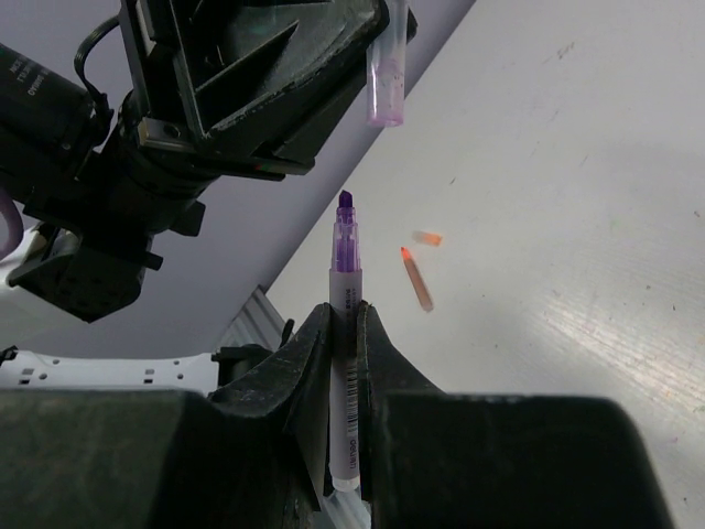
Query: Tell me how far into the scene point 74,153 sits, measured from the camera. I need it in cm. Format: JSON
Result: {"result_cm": 22.1}
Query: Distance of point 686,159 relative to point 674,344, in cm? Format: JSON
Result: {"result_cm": 17.6}
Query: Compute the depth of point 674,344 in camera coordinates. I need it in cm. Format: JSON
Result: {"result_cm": 33.6}
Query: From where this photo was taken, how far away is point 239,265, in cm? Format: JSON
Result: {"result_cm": 74.4}
